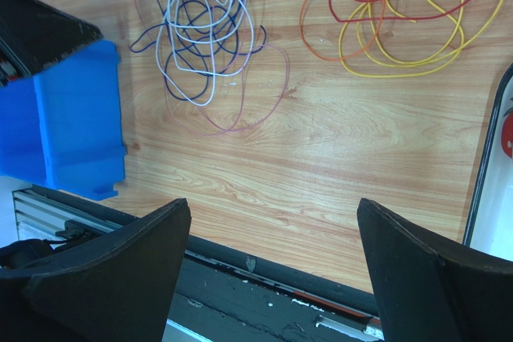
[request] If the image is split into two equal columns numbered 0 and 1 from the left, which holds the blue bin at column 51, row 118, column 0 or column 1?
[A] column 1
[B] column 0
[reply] [B] column 0
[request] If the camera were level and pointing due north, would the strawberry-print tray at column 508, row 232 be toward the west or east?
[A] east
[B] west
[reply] [A] east
